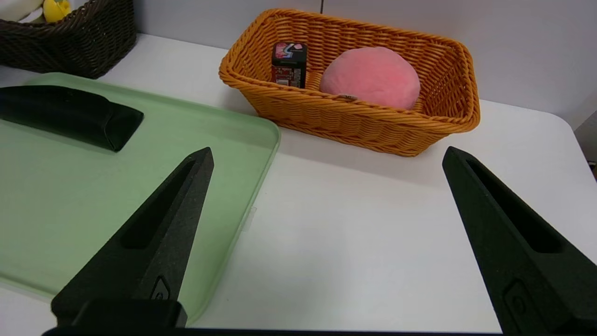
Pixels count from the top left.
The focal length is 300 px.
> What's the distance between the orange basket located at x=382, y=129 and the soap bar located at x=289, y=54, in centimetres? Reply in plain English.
Straight-line distance, the orange basket located at x=382, y=129 to the soap bar located at x=289, y=54: 13.7 cm.
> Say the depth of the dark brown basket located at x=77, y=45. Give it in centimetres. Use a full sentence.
From the look of it, the dark brown basket located at x=77, y=45 is 39.8 cm from the camera.
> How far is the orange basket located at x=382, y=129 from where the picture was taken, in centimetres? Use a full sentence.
Measured from the camera, the orange basket located at x=382, y=129 is 34.3 cm away.
